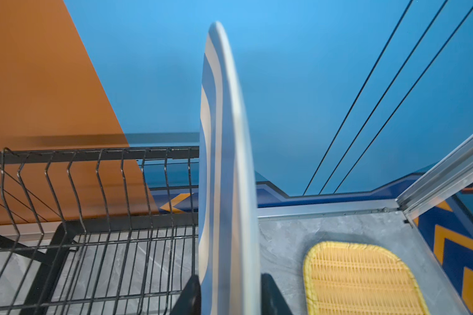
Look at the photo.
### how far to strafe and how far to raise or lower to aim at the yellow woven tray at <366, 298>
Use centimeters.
right: 23.7 cm, then down: 27.3 cm

